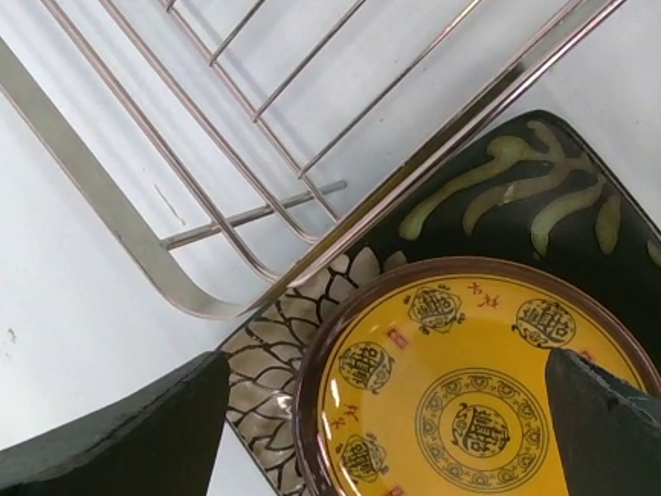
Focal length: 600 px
From the camera's point of view, is the point at (423, 23) more than 50 centimetres away? True or false? False.
Work out how far the point at (480, 417) is from the camera's viewpoint. [cm] Leave out the unit. 23.2
What's the camera's distance to the point at (620, 455)? [cm] Leave out the unit. 9.2
What is the depth value of the point at (443, 113)? [cm] Leave out the unit. 23.9
How far off is the point at (246, 156) from whoever took this picture? [cm] Leave out the unit. 27.7
Determine whether the point at (127, 426) is positioned farther from the camera than the point at (144, 57). True or false? False.
Can you estimate how far the point at (127, 426) is from the point at (480, 417)? [cm] Leave out the unit. 16.6
Please determine how far apart the point at (443, 113) and the point at (620, 455) are. [cm] Leave out the unit. 17.1
